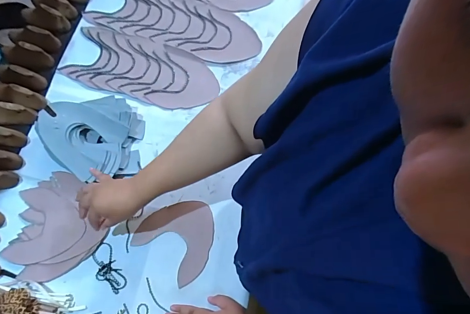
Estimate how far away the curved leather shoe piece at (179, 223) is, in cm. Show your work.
Endpoints: (200, 201), (180, 288)
Real size ≈ 19.5 cm
Apparent size = sqrt((200 - 180)^2 + (288 - 201)^2) = 89 px
Focal length ≈ 290 px
Distance from the camera = focal length * real size / apparent size = 290 * 19.5 / 89 = 63.5 cm
